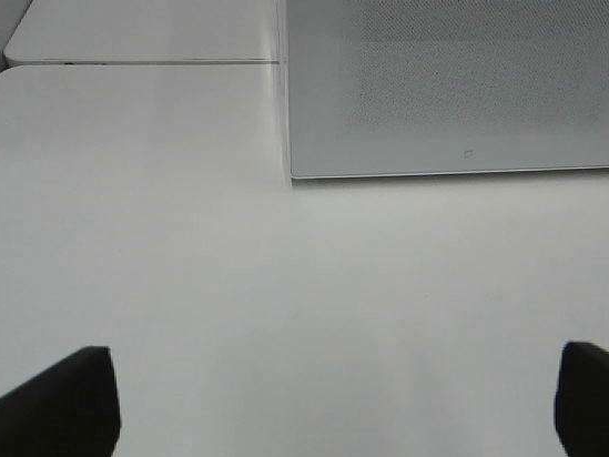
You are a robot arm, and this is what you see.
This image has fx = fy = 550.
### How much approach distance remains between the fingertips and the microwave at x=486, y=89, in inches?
Approximately 15.4 inches.

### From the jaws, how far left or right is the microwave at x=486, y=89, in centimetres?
Right by 13.2 centimetres.

